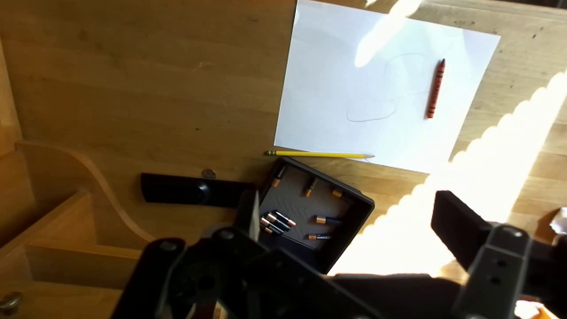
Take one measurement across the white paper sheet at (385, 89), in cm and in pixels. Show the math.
Real size ≈ 28.0 cm
Edges: (286, 71), (470, 105)
Size in pixels = √((470 − 286)² + (105 − 71)²) = 187 px
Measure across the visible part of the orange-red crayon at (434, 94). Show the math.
Real size ≈ 8.6 cm
Edges: (429, 118), (443, 59)
Size in pixels = √((443 − 429)² + (118 − 59)²) = 61 px
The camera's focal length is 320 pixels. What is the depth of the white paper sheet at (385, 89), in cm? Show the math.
Distance from the camera = focal length × real size / size in pixels = 320 × 28.0 / 187 = 47.9 cm
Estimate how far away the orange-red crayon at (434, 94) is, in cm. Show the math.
Distance from the camera = focal length × real size / size in pixels = 320 × 8.6 / 61 = 45.1 cm
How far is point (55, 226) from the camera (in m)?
0.494
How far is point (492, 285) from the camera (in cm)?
8.3
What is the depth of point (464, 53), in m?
0.459
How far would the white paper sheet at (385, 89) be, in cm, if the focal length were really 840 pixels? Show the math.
Distance from the camera = focal length × real size / size in pixels = 840 × 28.0 / 187 = 125.8 cm
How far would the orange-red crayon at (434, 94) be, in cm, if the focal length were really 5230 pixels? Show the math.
Distance from the camera = focal length × real size / size in pixels = 5230 × 8.6 / 61 = 737.3 cm
